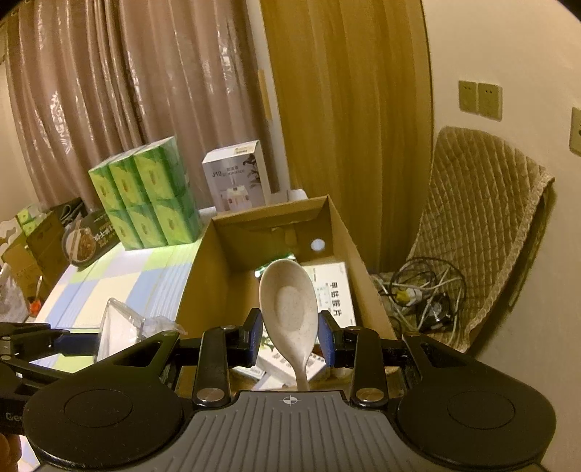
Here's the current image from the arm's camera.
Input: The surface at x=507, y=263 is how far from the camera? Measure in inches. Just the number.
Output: 17.9
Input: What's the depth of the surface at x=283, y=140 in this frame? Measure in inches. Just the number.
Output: 29.0
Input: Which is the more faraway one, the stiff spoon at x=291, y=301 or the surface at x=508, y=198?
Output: surface at x=508, y=198
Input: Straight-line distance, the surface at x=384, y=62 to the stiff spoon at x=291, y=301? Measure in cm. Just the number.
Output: 79.8
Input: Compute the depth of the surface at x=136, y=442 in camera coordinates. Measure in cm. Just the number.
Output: 3.6
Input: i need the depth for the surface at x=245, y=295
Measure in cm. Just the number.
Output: 47.2
